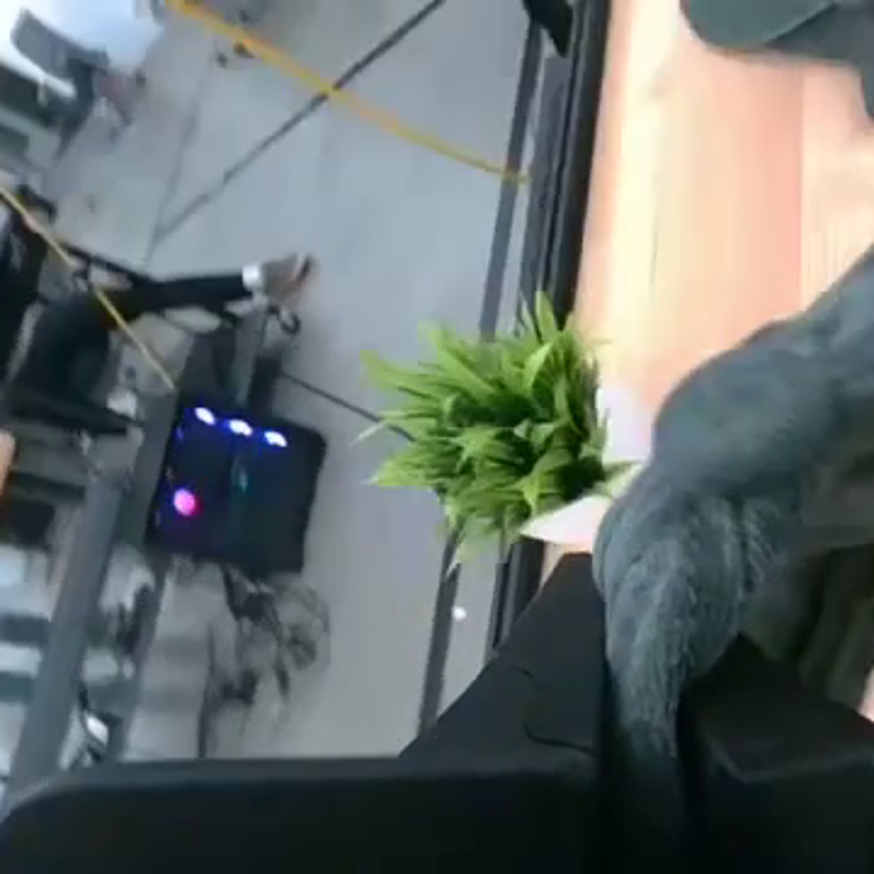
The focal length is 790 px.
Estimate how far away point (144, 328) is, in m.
2.882
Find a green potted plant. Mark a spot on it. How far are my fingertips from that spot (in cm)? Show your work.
Where the fingertips would meet: at (594, 582), depth ≈ 11.0 cm
Green potted plant: at (506, 421), depth ≈ 33.9 cm
Ahead = object depth - fingertip depth = 33.9 - 11.0 = 22.9 cm
Right of the fingertips ≈ -1.7 cm
Down from the fingertips ≈ -2.9 cm
Distance = √(ahead² + right² + down²) = √(22.9² + (-1.7)² + (-2.9)²) = 23.1 cm
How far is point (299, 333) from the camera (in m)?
2.916
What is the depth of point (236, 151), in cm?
418.1
